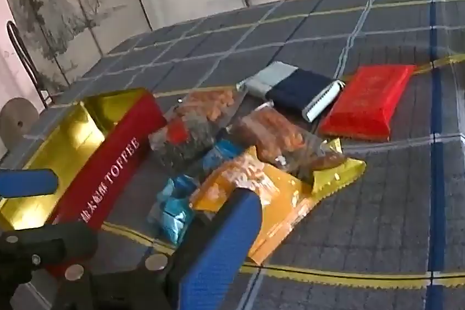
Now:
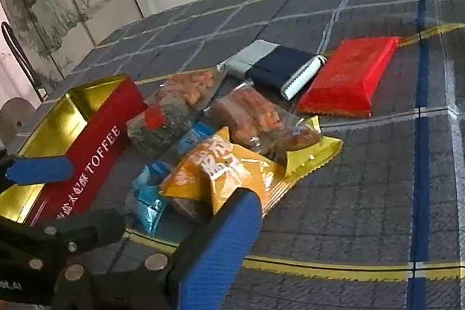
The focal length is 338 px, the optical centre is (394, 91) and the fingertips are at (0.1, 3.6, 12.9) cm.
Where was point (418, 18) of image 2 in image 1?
[430, 47]
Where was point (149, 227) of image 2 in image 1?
[175, 238]
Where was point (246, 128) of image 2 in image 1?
[271, 147]
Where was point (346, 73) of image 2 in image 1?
[364, 99]
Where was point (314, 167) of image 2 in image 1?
[339, 186]
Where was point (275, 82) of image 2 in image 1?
[296, 105]
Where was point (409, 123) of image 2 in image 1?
[425, 148]
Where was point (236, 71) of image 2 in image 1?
[256, 91]
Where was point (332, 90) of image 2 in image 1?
[352, 114]
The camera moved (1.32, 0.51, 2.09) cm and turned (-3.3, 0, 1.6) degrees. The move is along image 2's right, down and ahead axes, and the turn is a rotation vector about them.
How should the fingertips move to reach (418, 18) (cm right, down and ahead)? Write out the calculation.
Match in image 1: (430, 47)
Lens distortion: small
Without the rotation = (430, 47) rotated by (3.3, 0, -1.6) degrees = (429, 26)
Shift in x = 429 - 418 = 11 px
Pixels from centre = 429 - 394 = 35 px
Depth = (focal length × move right - pixels from centre × move ahead) / shift = (338 × 1.32 - 35 × 2.09) / 11 = (446.16 - 73.15) / 11 = 373.01 / 11 = 33.9 cm
Right of the camera = (x - centre x) × depth / focal length = (418 - 394) × 33.9 / 338 = 2.4 cm
Down from the camera = (y - centre y) × depth / focal length = (18 - 91) × 33.9 / 338 = -7.3 cm
From the fingertips = (right, down, depth) - fingertips = (2.4, -7.3, 33.9) - (0.1, 3.6, 12.9) = (2.3, -10.9, 21.0) cm
Between the fingers? no
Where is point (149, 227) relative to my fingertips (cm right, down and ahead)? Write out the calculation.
Match in image 1: (175, 238)
Lens distortion: too large to triangulate
Depth ≈ 16.9 cm
Right of the camera ≈ -16.4 cm
Down from the camera ≈ 9.2 cm
From the fingertips = (right, down, depth) - fingertips = (-16.4, 9.2, 16.9) - (0.1, 3.6, 12.9) = (-16.5, 5.6, 4.0) cm
Between the fingers? no
